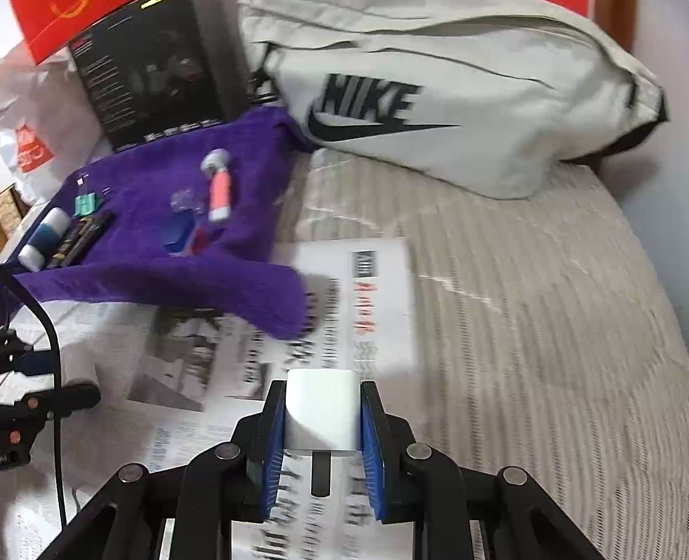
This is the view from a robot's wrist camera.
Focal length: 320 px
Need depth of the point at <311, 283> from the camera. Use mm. 200 mm
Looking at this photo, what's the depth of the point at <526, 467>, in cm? 12.3 cm
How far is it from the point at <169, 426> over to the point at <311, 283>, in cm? 12.3 cm
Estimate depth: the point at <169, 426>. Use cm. 14.7 cm
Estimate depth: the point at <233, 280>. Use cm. 16.8 cm
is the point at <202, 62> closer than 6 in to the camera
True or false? false
